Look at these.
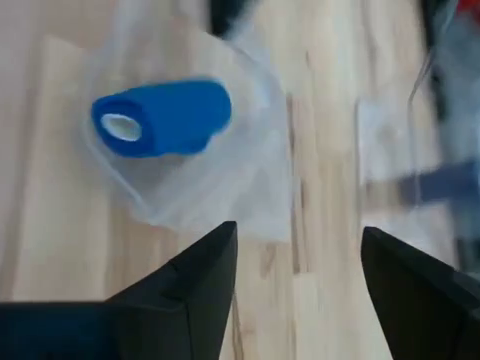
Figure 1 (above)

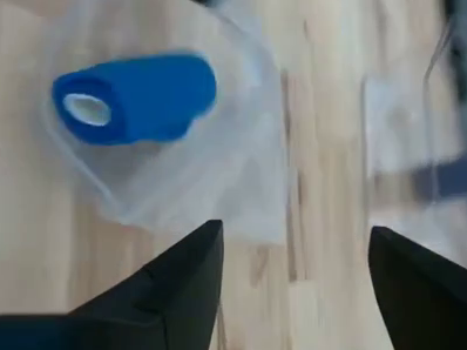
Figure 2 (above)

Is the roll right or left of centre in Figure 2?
left
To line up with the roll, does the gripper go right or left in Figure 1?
left
